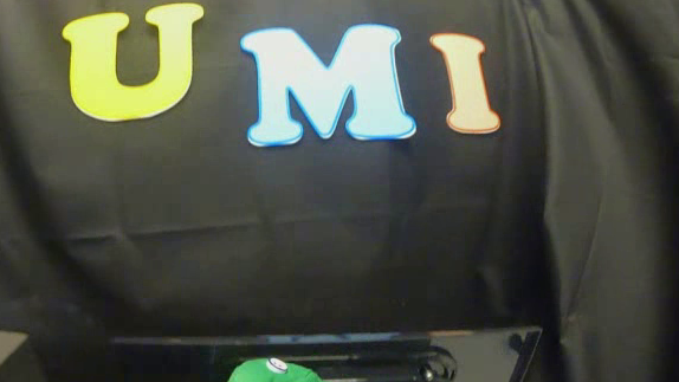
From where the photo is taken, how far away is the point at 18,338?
21.5 cm

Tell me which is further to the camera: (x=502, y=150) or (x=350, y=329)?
(x=502, y=150)

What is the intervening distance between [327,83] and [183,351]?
721 mm

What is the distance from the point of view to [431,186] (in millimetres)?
909

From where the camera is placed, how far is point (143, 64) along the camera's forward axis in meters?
0.746

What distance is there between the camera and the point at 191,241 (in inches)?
30.53

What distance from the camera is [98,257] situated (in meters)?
0.718

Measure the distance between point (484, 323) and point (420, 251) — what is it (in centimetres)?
36.7

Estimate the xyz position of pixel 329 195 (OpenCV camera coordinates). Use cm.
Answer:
(-2.1, 1.1, 84.2)

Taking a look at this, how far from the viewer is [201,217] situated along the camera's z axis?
0.782 meters

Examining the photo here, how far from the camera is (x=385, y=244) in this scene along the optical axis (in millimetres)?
882

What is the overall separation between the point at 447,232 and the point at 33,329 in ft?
3.521

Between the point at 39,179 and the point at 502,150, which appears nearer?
the point at 39,179

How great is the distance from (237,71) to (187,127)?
179mm

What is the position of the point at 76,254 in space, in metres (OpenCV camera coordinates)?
(-0.577, 0.146, 0.702)

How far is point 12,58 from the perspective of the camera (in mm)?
606

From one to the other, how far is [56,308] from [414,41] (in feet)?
3.747

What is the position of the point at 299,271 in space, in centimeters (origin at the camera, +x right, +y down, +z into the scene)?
(-8.5, 20.3, 83.4)

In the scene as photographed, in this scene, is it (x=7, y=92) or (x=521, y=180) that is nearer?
(x=7, y=92)

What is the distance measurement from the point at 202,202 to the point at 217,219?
0.051 meters

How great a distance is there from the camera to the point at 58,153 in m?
0.679
